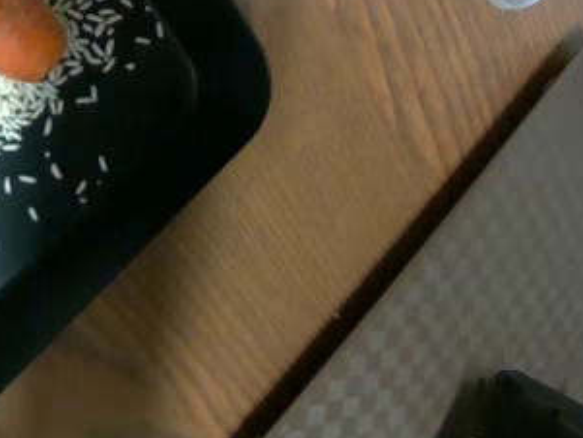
Q1. Relative to the camera, is point (368, 223) farther off than point (22, 280)?
A1. Yes

Q2. Relative to the camera, is point (322, 93) farther off than point (140, 140)?
A2. Yes

Q3. How much distance separates the camera from point (276, 413)? [inches]
A3. The image puts point (276, 413) at a depth of 13.2 in.

Q4. What is the Euclidean distance between point (322, 93) and point (22, 280)? [inches]
A4. Point (322, 93) and point (22, 280) are 6.5 in apart.

Q5. Guess how far point (264, 266) is from the lens. [inches]
A5. Relative to the camera, point (264, 266) sits at a depth of 12.2 in.

Q6. Point (274, 378): more than 20 in from the lens or not?
A6. No

